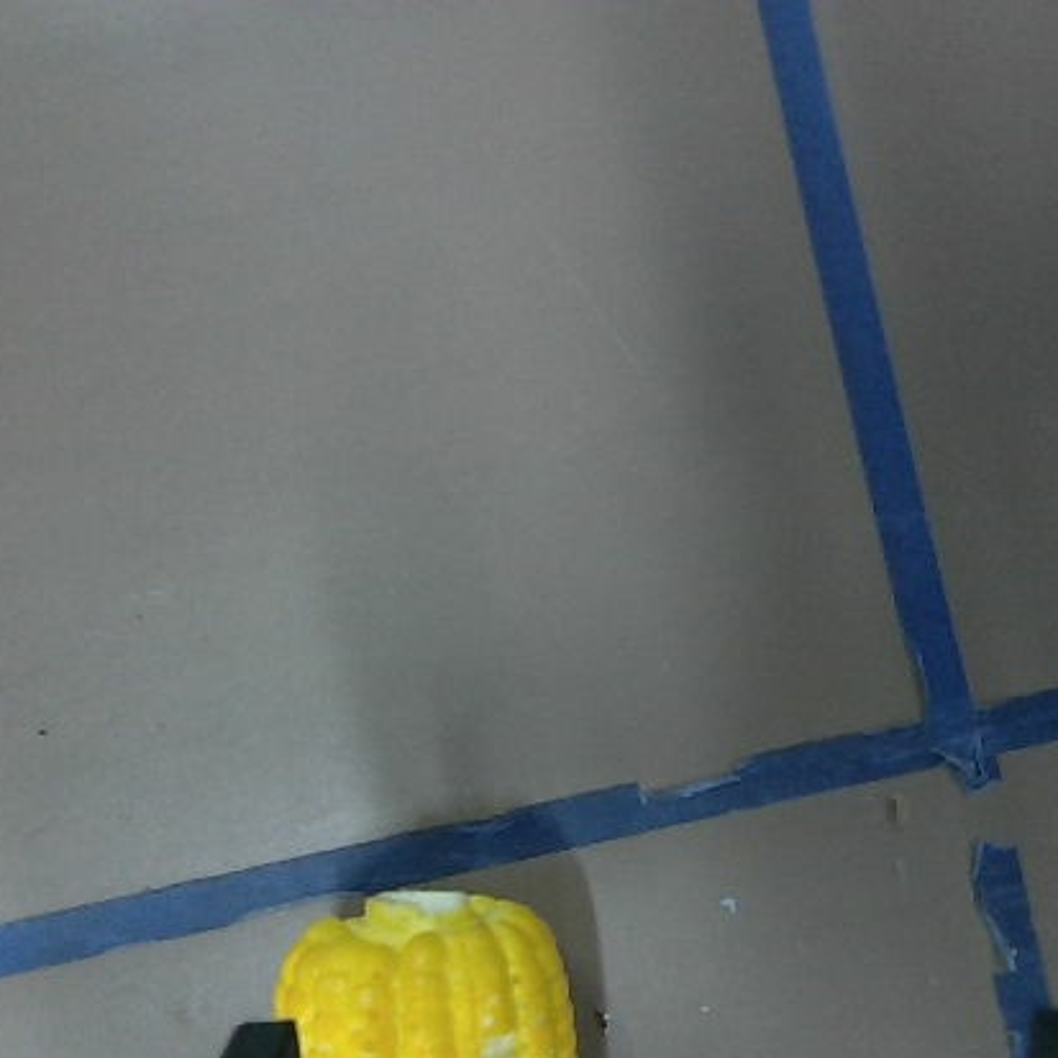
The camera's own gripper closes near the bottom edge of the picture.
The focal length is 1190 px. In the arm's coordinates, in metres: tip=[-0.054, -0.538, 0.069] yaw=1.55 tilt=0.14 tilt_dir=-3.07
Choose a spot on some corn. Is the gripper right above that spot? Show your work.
Corn: at (429, 1005)
Spot straight below the gripper: (632, 924)
Gap right in the image ≈ -0.034 m
Gap up in the image ≈ -0.004 m
Image right, in the arm's axes = (cos(yaw), sin(yaw)) = (cos(1.55), sin(1.55)) = (0.021, 1.000)
Image up, in the arm's axes = (-sin(yaw), cos(yaw)) = (-1.000, 0.021)
Move = gap right · image right + gap up · image up = -0.034 · (0.021, 1.000) + (-0.004) · (-1.000, 0.021) = (0.003, -0.034) m
New position = tip + move = (-0.054, -0.538) + (0.003, -0.034) = (-0.051, -0.572) m
Distance to move = √(0.003² + (-0.034)²) = 0.034 m
Lined up (within 0.02 m)? 0.034 ≥ 0.02, so no
